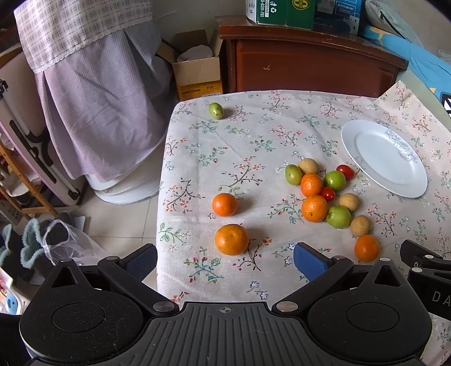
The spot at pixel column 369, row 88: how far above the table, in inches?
Its height is 2.0 inches.

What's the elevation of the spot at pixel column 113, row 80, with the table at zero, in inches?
It's 3.1 inches up.

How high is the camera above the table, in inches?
The camera is at 8.5 inches.

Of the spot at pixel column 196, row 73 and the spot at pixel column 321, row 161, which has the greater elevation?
It's the spot at pixel column 196, row 73.

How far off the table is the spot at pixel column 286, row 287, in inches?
It's 0.0 inches up.

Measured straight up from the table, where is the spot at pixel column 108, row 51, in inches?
Its height is 5.9 inches.

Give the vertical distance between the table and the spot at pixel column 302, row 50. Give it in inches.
It's 4.8 inches up.

